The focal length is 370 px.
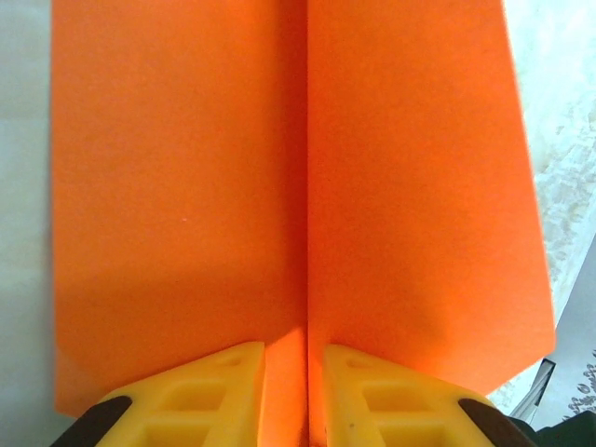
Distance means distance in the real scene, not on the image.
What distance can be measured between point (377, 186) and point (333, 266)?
2.1 centimetres

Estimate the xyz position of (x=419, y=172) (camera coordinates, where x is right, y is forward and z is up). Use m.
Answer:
(0.027, 0.078, 0.012)

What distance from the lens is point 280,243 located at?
85 mm

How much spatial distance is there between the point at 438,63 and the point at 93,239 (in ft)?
0.242

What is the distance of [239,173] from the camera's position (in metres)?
0.073

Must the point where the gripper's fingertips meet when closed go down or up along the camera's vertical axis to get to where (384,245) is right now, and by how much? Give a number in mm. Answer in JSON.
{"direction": "up", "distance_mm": 30}

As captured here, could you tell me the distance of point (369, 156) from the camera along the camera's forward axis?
80 mm

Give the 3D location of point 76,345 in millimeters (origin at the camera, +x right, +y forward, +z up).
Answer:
(-36, 62, -20)

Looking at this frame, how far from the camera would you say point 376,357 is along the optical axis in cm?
8.1

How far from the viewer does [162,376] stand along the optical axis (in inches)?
2.81

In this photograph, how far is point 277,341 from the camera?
3.54 inches

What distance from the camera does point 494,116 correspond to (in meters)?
0.076

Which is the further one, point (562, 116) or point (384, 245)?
point (562, 116)

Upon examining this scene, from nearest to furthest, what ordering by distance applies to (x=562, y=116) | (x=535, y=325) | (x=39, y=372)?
(x=39, y=372) < (x=535, y=325) < (x=562, y=116)

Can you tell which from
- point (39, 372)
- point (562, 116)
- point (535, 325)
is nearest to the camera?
point (39, 372)

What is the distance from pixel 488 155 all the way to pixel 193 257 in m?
0.065

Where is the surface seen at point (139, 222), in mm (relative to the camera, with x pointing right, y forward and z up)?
(-26, 62, 1)

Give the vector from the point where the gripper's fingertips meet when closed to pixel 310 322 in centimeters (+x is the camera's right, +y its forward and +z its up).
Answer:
(0.4, 0.0, 1.0)

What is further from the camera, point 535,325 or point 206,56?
point 535,325

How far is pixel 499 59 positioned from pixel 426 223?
37 millimetres

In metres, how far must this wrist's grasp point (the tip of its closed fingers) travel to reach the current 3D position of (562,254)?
0.333

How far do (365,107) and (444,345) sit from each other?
55 mm

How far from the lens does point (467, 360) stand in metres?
0.082

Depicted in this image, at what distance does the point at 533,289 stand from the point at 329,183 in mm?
52

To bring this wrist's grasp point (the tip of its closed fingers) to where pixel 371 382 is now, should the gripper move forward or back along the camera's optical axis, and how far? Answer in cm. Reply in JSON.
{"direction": "back", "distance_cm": 2.4}

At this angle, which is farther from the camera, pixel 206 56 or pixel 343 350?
pixel 343 350

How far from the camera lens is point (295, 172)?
0.274ft
